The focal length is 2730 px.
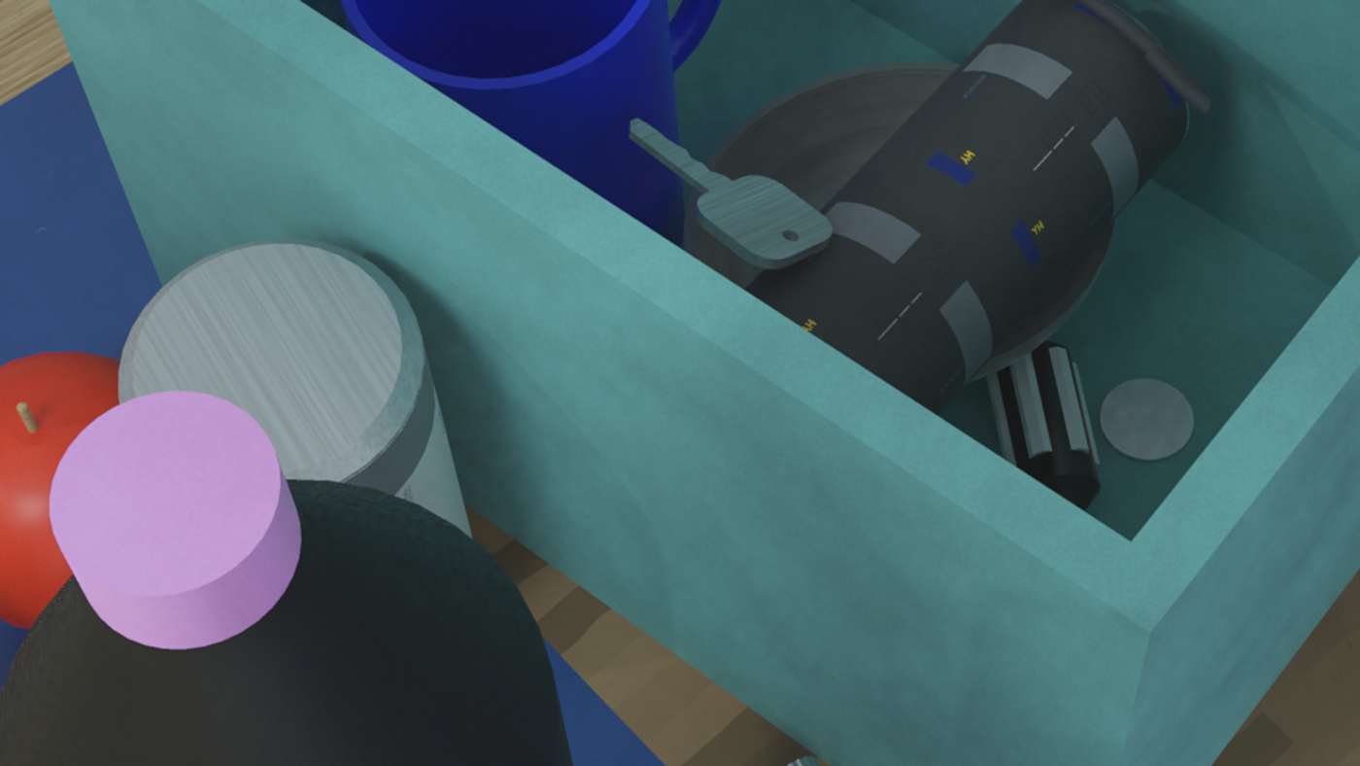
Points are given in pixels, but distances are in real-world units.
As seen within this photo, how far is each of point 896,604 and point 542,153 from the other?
15.4cm

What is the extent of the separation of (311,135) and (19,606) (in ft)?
0.484

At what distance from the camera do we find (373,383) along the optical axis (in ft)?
1.901

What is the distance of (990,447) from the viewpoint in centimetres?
70.0

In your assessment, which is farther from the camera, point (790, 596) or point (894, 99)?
point (894, 99)

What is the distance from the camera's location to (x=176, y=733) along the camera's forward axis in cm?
37.1

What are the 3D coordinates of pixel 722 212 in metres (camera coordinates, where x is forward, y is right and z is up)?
(0.617, 0.010, 0.039)

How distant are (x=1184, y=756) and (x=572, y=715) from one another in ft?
0.498

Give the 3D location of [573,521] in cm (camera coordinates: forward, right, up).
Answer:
(65.6, -2.6, -3.3)

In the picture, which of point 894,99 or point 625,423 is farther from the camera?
point 894,99

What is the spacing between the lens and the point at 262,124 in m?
0.600

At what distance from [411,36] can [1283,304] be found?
0.782 feet

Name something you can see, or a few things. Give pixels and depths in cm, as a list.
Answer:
- screwdriver (1047,423): 67.8 cm
- key (743,207): 62.1 cm

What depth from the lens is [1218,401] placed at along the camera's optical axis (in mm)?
703

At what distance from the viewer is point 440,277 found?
59.6cm

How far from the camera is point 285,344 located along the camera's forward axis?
0.585m

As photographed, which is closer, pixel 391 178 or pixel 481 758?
pixel 481 758

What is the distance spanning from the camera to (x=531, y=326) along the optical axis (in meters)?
0.581
